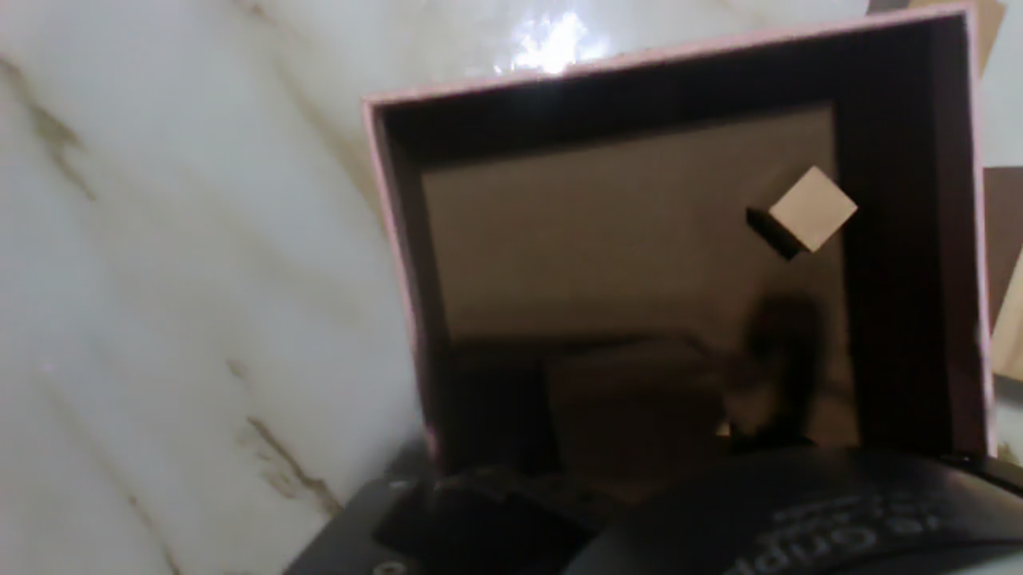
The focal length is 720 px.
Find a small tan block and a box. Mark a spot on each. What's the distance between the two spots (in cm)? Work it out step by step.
Small tan block: pixel (816, 208), depth ≈ 22.6 cm
Box: pixel (569, 182), depth ≈ 24.9 cm
Offset across the image ≈ 7.6 cm
Depth offset = 24.9 − 22.6 = 2.3 cm
Total distance = √(offset across the image² + depth offset²) = √(7.6² + 2.3²) = 7.9 cm
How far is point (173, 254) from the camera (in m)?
0.251
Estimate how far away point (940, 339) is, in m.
0.202
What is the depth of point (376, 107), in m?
0.179
